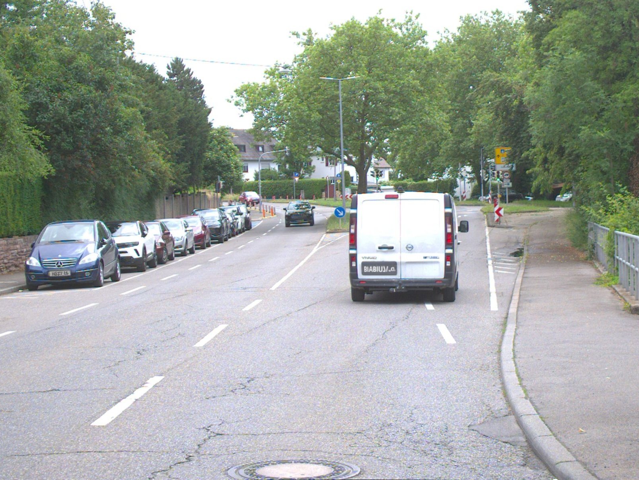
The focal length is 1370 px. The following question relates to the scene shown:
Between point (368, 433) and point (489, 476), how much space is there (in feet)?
5.16

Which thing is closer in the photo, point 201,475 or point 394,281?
point 201,475

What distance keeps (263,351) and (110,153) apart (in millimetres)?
31659

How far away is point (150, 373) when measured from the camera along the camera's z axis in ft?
41.4

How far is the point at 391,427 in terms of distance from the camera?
9.84m

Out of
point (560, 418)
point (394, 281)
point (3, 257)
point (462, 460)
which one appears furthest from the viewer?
point (3, 257)

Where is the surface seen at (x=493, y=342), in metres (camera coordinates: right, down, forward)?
(2.08, 1.22, 16.36)

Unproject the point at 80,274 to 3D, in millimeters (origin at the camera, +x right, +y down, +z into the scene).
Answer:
(-5531, 789, 31794)

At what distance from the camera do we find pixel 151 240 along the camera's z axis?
39.9 meters

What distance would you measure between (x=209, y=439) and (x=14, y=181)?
1174 inches

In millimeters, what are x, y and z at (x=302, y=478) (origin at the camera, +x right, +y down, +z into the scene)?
(-93, 1327, 7690)

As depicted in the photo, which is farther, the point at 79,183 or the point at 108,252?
the point at 79,183

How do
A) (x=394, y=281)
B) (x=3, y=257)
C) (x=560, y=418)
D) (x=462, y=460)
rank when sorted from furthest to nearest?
(x=3, y=257), (x=394, y=281), (x=560, y=418), (x=462, y=460)

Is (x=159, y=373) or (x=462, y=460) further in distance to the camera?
(x=159, y=373)

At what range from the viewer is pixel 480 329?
60.1 feet

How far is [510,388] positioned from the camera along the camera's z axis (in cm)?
1204

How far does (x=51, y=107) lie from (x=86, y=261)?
479 inches

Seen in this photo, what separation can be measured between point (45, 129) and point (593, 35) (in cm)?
1720

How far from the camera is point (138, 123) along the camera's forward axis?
151 feet

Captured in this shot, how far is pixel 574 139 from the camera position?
36858 millimetres

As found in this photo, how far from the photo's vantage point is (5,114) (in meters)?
39.3

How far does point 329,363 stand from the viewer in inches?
542

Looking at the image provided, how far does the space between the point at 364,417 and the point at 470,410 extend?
977 millimetres
